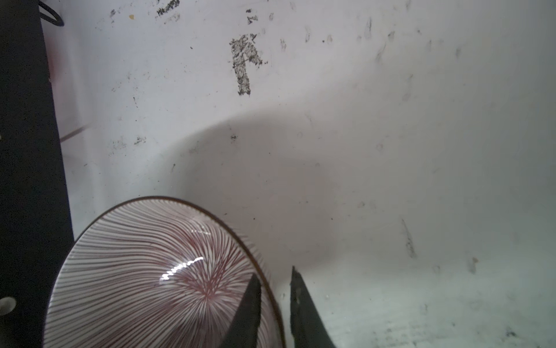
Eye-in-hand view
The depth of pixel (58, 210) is 5.4 in.
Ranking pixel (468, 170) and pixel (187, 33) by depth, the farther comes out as pixel (187, 33).
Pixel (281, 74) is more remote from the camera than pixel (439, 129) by 1.0 in.
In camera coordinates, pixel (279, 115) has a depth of 5.5 in.
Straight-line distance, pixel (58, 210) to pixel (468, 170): 10.5 in.
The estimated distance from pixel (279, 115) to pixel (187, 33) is 4.3 in.
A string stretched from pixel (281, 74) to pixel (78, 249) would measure 5.9 in.
